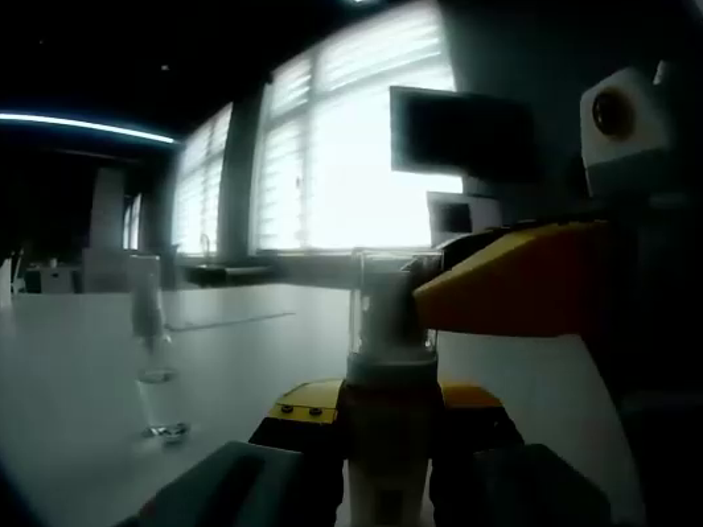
Work out which of the spot at pixel (419, 361) and the spot at pixel (196, 192) is closer to the camera.
the spot at pixel (419, 361)
The spot at pixel (324, 231) vs the spot at pixel (453, 196): how much deeper into the scene is the first? Give it in inches.
about 32.3 inches
Length of the straight line joining the spot at pixel (453, 196) and the spot at pixel (331, 40)? Give it in inches.
about 76.2 inches
